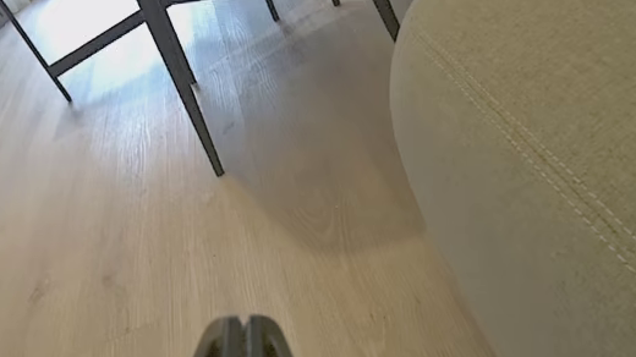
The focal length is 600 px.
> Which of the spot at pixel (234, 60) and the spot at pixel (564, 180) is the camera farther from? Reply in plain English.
Farther: the spot at pixel (234, 60)
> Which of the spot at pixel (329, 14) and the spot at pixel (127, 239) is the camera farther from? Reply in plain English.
Farther: the spot at pixel (329, 14)
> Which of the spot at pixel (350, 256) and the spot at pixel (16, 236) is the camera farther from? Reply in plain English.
Farther: the spot at pixel (16, 236)
